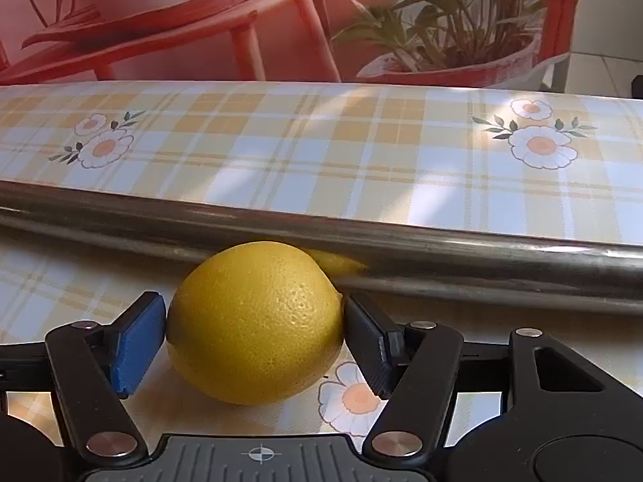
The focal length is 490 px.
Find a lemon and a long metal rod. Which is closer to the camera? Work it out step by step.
Lemon: pixel (254, 325), depth ≈ 11.9 cm
Long metal rod: pixel (383, 257), depth ≈ 17.0 cm
Comparison: 11.9 < 17.0
Closer: lemon
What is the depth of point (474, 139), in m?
0.240
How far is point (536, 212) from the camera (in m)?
0.196
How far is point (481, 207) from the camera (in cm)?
20.7
